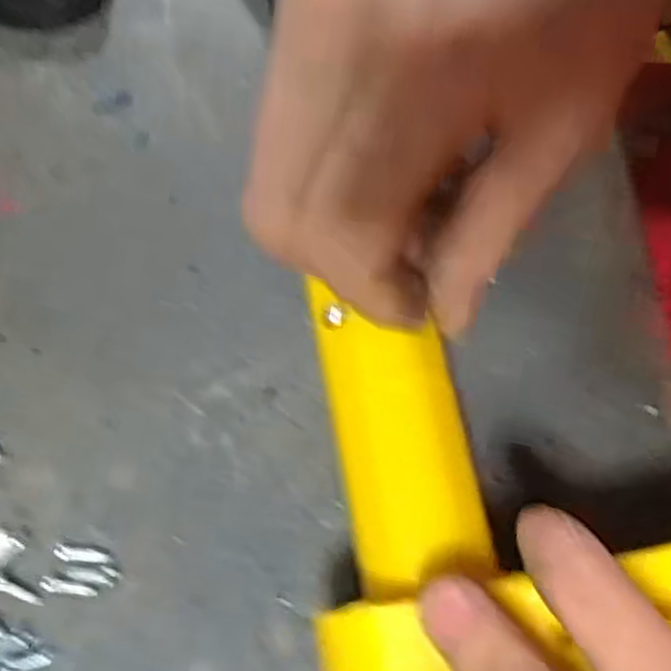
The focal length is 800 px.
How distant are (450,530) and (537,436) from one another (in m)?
0.057

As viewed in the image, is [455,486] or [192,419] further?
[192,419]

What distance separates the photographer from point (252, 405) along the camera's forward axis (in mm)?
238

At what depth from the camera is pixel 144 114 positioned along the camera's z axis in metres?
0.266

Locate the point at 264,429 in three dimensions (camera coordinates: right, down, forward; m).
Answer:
(-0.021, 0.027, 0.236)

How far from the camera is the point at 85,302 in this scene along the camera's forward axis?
0.249m

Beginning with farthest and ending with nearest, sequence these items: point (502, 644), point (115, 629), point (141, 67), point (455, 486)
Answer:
point (141, 67) > point (115, 629) > point (455, 486) > point (502, 644)

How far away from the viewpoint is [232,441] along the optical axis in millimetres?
235

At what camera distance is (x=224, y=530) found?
0.228 m

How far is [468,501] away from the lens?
19.2cm

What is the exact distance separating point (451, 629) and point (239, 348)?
111mm

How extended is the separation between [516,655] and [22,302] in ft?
0.585

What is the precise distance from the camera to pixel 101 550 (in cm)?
22.6

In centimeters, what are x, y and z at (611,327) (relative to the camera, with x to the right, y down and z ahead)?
(8.5, -0.3, 24.3)

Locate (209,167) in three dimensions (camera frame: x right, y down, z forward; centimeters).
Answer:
(-4.1, -5.5, 25.8)

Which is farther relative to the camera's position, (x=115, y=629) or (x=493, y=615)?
(x=115, y=629)

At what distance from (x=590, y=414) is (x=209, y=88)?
6.42 inches

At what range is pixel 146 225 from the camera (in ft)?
0.834

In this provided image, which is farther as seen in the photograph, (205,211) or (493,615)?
(205,211)

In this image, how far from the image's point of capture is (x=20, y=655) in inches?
8.60

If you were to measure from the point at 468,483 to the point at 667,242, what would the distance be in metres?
0.288

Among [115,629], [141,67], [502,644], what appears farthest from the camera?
[141,67]

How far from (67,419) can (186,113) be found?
10.8 cm
